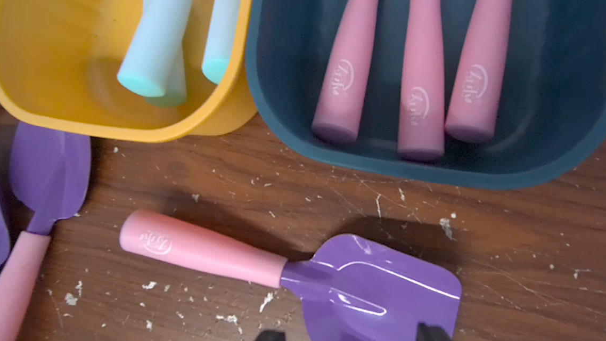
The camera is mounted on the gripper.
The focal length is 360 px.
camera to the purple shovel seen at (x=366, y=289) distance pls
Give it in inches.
About 8.1 in
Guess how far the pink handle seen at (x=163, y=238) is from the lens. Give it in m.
About 0.220 m
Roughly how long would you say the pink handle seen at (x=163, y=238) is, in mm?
About 102 mm
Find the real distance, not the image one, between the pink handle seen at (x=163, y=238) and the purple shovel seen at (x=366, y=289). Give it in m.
About 0.126 m
